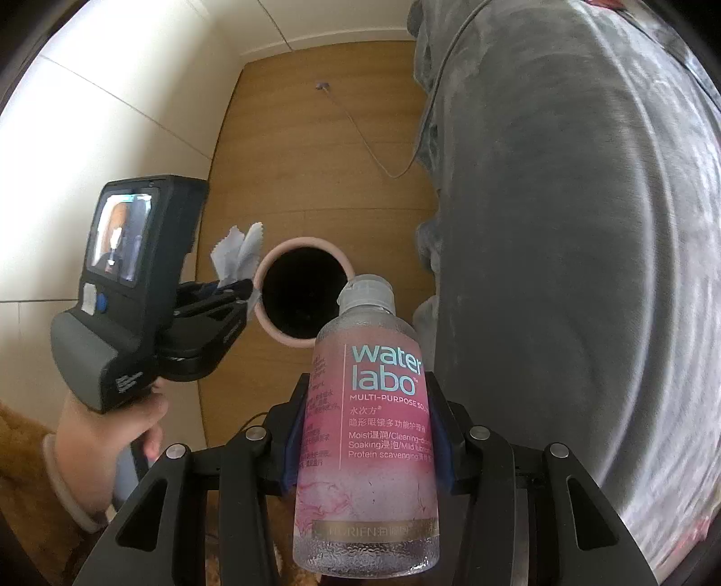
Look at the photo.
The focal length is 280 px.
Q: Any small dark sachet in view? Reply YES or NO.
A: NO
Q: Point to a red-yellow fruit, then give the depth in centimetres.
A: can't see any red-yellow fruit
Q: Point to the bottle.
A: 367,432
